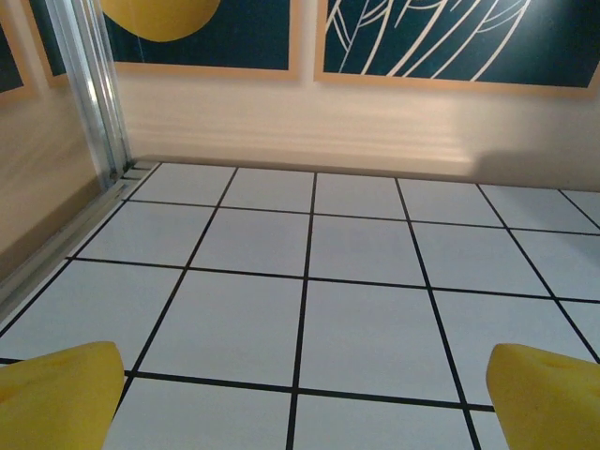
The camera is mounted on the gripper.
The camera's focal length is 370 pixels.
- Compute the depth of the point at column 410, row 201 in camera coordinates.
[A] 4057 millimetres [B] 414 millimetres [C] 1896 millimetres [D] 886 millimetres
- B
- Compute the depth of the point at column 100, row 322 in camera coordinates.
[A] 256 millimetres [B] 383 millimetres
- A
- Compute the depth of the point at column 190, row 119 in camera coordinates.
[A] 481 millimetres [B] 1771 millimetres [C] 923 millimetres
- A
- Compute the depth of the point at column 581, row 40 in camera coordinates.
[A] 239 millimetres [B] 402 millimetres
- B
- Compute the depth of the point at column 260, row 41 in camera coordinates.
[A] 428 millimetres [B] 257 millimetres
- A
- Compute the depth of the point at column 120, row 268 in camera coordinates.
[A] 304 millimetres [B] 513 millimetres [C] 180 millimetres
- A
